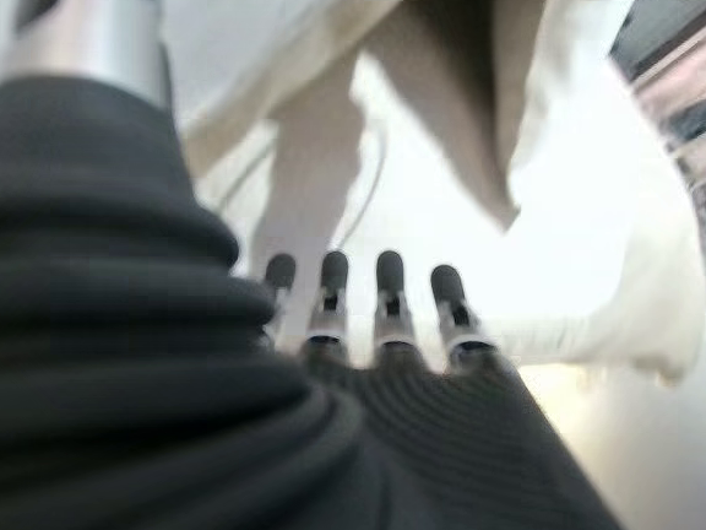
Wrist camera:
**Question:** Can you tell how far the point at (238, 96) is from the camera, in centimeters? Tell me briefly.
**Answer:** The distance from the camera to the point at (238, 96) is 19.8 cm.

**Question:** Can you tell how far the point at (277, 58) is from the camera, in centimeters? Tell me briefly.
**Answer:** The distance from the camera to the point at (277, 58) is 21.2 cm.

**Question:** Can you tell how far the point at (297, 47) is from the camera, in centimeters? Tell me briefly.
**Answer:** The distance from the camera to the point at (297, 47) is 22.0 cm.

